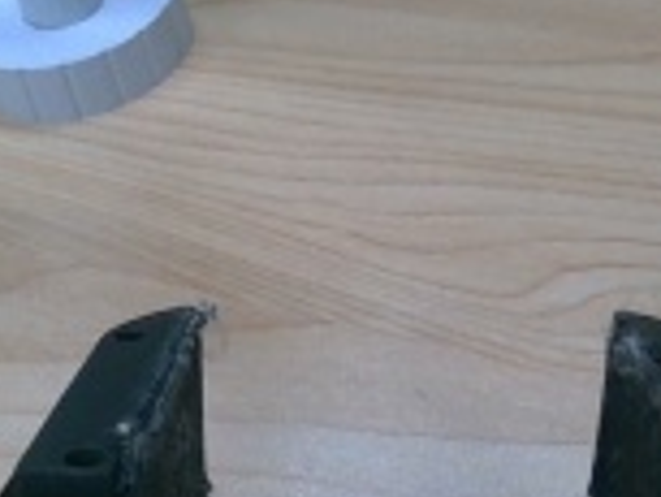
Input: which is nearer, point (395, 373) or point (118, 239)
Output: point (395, 373)
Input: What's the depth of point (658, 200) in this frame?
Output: 190 mm
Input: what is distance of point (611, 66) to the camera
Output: 219 mm
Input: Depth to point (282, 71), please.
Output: 230 mm
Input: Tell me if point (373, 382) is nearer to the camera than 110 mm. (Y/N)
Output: N
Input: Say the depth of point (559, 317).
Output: 172 mm
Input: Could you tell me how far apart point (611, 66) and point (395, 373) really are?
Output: 98 mm
